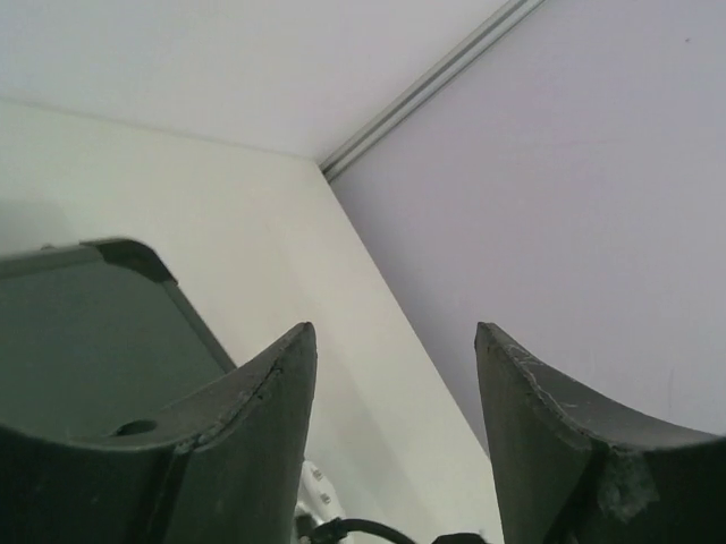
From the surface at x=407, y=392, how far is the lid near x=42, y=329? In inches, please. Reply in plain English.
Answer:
approx 19.8 inches
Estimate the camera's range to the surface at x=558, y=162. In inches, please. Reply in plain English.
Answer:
Looks like 28.3 inches.
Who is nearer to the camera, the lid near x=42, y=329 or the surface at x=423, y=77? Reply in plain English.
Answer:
The lid near x=42, y=329 is nearer the lens.
